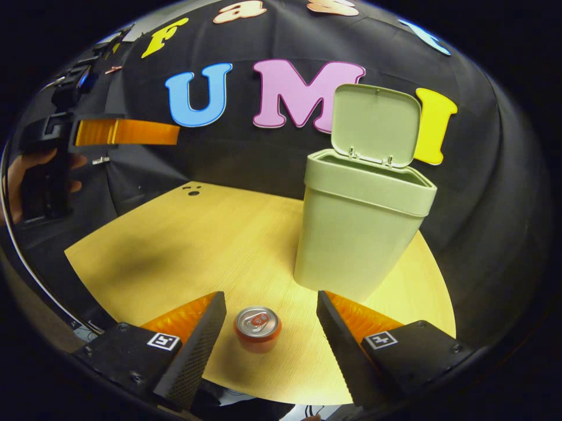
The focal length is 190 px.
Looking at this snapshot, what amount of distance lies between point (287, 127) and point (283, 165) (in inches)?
6.60

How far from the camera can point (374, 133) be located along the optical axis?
1.135 ft

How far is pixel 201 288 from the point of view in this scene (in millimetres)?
334

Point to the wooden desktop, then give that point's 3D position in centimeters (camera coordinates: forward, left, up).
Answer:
(200, 245), at (46.3, 21.7, -10.8)

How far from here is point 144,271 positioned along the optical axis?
0.342m

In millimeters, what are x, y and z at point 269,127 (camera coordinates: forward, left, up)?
(586, 36, 327)

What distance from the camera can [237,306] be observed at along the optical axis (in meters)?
0.307

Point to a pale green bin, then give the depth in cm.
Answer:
[357,234], 26.7 cm

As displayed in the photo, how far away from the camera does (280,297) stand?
0.339 meters

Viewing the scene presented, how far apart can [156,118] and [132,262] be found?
2.349 ft

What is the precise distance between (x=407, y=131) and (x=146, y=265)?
70.9 centimetres

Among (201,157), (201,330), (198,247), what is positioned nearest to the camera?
(201,330)

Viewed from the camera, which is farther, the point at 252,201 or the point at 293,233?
the point at 252,201

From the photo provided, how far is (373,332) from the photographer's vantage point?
7.3cm

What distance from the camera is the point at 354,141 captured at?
1.246ft

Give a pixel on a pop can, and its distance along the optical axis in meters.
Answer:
(257, 328), 0.177 meters

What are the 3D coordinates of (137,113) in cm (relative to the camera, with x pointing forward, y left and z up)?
(59.4, 70.8, 57.1)

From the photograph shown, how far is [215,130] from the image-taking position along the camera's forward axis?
0.640 m

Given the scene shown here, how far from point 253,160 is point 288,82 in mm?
369

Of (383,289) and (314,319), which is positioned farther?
(383,289)
